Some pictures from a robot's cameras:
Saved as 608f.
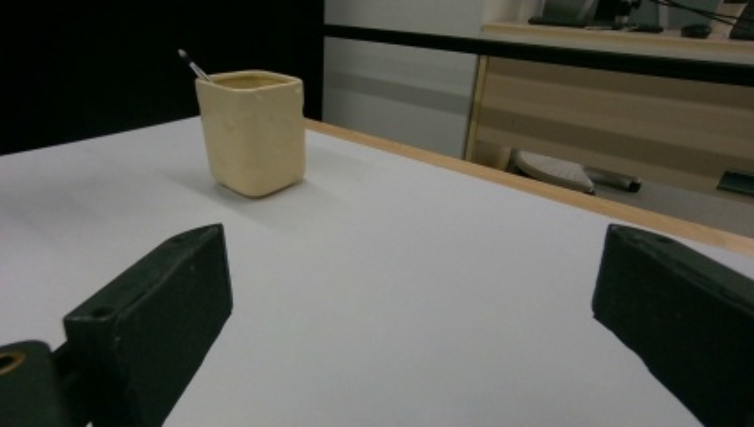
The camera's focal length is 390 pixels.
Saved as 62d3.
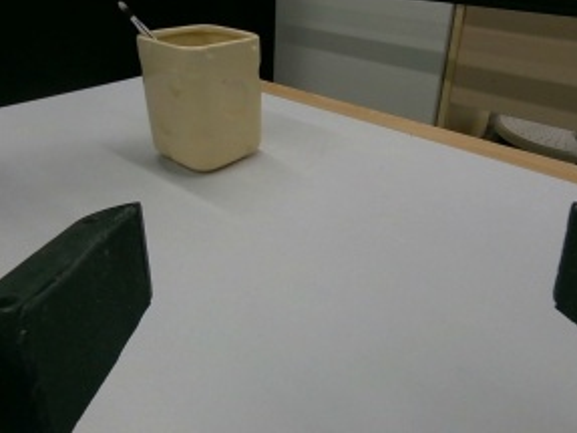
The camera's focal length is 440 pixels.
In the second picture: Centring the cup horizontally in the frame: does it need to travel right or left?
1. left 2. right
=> 2.
